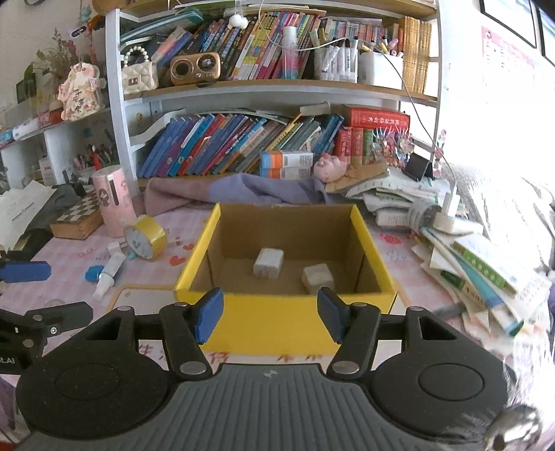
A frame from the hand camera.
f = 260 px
Give me the range from the camera to the spot at pixel (255,43).
=> 0.593 m
Of the spot at pixel (313,171) and the spot at pixel (263,350), which has the smaller depth?
=> the spot at pixel (263,350)
how far the spot at pixel (468,247) from the spot at pixel (263,350)
=> 0.416 m
how far away is the spot at pixel (280,134) from the camera in this shot
=> 0.720 m
Does the spot at pixel (206,80) appear deeper in the image than the spot at pixel (468,247)?
=> yes
What depth would a depth sensor at the camera report for the spot at pixel (242,148)?
=> 0.762 m
